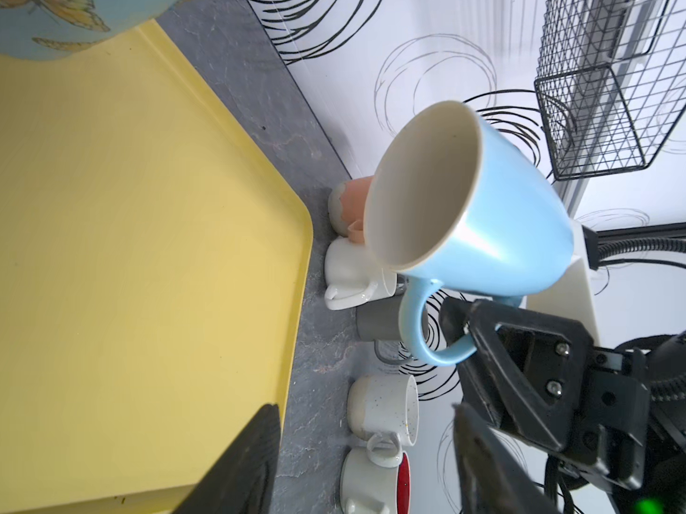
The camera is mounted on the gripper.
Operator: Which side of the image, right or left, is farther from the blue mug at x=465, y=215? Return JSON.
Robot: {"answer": "left"}
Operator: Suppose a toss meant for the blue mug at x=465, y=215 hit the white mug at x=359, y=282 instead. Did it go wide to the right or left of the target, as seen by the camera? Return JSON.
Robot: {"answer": "left"}
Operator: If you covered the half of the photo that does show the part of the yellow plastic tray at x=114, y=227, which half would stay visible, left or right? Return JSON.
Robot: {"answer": "right"}
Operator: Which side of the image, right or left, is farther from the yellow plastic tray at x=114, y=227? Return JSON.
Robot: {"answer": "right"}
